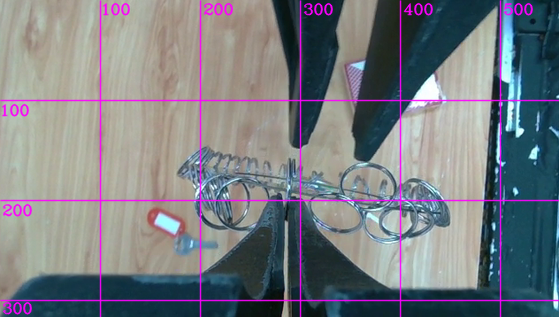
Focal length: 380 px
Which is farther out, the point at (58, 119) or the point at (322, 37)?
The point at (58, 119)

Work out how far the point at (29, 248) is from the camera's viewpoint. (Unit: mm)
About 475mm

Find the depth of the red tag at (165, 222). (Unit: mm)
About 445mm

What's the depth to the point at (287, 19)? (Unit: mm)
About 143mm

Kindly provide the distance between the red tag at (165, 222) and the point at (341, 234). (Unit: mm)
About 202mm

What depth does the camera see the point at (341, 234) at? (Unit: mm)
About 417mm

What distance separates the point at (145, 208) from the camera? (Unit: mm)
About 454mm

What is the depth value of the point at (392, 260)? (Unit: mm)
About 407mm

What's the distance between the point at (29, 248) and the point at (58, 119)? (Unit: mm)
About 164mm

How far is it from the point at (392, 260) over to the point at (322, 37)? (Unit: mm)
About 349mm

